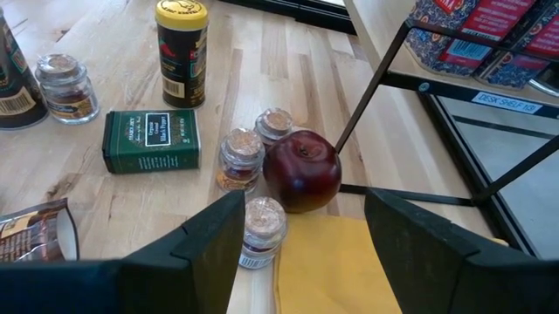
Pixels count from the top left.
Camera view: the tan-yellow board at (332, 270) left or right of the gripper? right
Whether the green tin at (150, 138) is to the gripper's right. no
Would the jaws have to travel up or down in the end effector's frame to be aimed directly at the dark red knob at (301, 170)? down
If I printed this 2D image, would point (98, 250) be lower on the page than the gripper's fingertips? yes
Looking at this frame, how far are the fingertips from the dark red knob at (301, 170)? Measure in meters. approximately 0.117 m
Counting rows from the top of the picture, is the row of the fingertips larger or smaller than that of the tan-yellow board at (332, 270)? smaller
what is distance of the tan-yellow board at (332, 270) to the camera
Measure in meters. approximately 0.241 m
